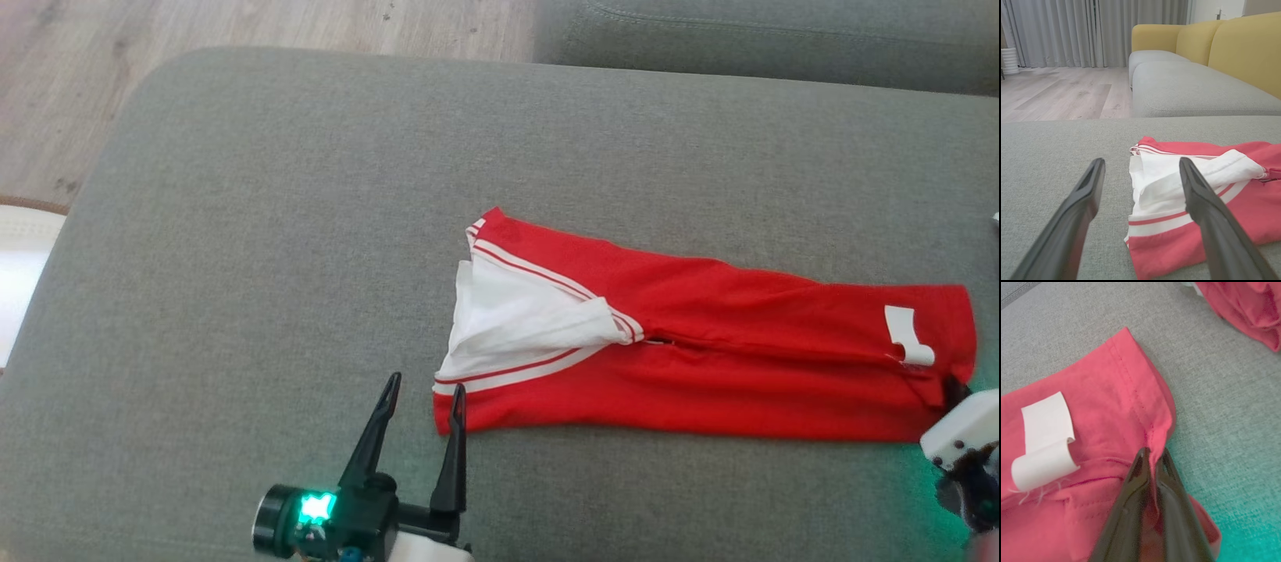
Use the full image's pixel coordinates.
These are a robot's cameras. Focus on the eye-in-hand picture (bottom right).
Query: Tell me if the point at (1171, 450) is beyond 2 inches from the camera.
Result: Yes.
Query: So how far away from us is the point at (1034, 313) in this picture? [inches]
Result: 7.8 inches.
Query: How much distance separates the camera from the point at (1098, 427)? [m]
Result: 0.106 meters.
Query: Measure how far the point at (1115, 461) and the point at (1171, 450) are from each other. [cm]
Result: 3.0 centimeters.
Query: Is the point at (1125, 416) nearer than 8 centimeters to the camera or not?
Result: No.
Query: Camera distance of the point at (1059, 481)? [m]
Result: 0.098 meters.
